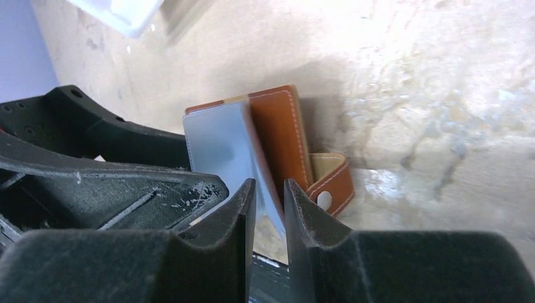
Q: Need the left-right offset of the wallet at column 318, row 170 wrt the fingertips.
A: Right 2.9 cm
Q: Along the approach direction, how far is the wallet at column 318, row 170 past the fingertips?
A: About 1.4 cm
